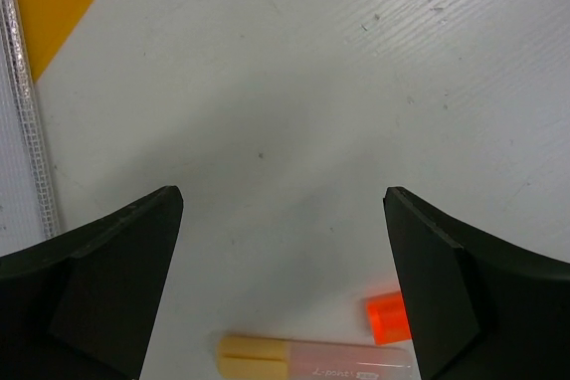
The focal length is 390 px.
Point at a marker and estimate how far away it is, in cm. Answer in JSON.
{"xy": [245, 358], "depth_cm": 22.6}
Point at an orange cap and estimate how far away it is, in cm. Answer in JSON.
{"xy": [386, 310], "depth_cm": 21.9}
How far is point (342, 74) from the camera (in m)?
0.202
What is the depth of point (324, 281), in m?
0.228
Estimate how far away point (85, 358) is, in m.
0.084
